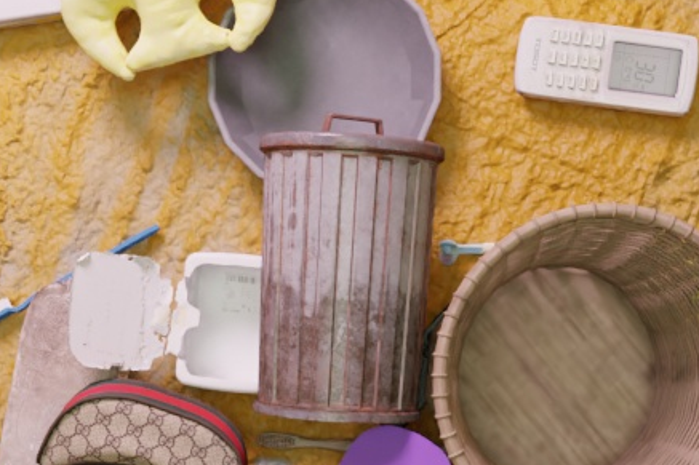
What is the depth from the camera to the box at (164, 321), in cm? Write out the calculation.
Opposite edges: (68, 321), (260, 321)
Real size across the view ~ 14.6 cm
Size in the image = 260 - 68 = 192 px
Focal length ~ 1470 px
Depth = focal length * real size / size in the image = 1470 * 14.6 / 192 = 111.8 cm
